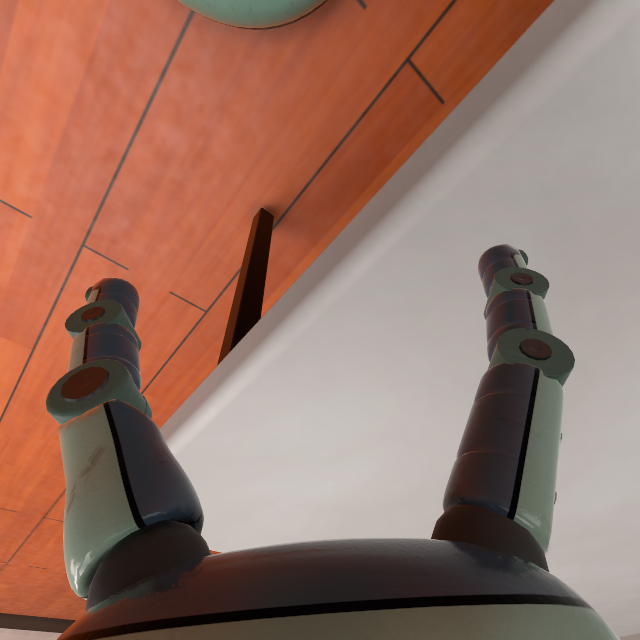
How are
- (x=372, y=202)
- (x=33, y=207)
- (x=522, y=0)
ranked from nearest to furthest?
(x=372, y=202), (x=522, y=0), (x=33, y=207)

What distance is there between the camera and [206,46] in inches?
28.88

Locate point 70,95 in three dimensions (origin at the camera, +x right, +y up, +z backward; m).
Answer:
(-0.551, 0.496, -0.775)

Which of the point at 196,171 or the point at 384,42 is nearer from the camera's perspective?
the point at 384,42

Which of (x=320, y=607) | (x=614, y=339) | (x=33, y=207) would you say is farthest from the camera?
(x=33, y=207)

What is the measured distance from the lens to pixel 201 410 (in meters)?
0.264

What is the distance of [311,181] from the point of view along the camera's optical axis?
91.7 cm

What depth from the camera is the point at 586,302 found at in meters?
0.208

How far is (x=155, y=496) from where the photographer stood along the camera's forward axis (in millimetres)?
44

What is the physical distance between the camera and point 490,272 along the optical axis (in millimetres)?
83

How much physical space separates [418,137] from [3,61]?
0.917 m

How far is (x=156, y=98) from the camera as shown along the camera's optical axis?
786mm

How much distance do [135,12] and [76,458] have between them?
0.961 meters

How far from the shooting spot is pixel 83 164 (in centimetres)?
86.5

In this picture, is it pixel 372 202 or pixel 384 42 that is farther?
pixel 384 42

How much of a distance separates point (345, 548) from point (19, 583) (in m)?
4.093

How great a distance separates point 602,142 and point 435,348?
0.130m

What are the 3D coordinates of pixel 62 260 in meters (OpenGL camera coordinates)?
(-0.752, 0.174, -1.024)

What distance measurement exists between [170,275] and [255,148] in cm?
46.4

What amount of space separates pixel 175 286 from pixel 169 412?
0.660 metres

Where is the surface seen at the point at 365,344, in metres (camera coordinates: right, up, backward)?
(0.029, -0.015, -0.221)

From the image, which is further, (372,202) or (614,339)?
(614,339)

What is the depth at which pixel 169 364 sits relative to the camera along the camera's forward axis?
4.301ft
